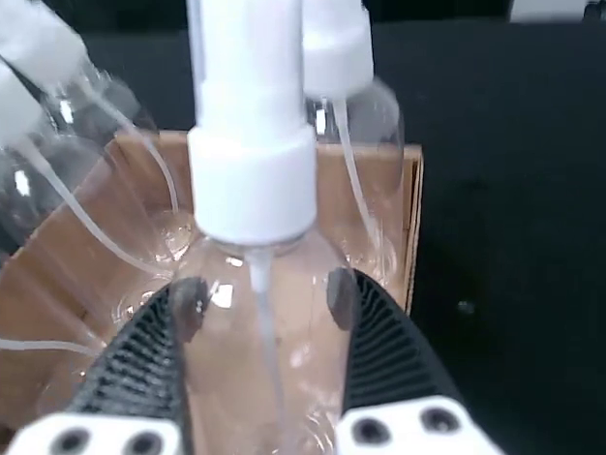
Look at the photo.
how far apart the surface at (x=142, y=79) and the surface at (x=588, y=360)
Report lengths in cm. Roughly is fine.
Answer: 35
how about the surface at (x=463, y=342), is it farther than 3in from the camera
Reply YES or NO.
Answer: YES
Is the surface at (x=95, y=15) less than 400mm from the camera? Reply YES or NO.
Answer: NO
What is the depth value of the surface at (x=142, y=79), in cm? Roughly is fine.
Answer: 36
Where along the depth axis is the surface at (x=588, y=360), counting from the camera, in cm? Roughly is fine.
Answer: 16
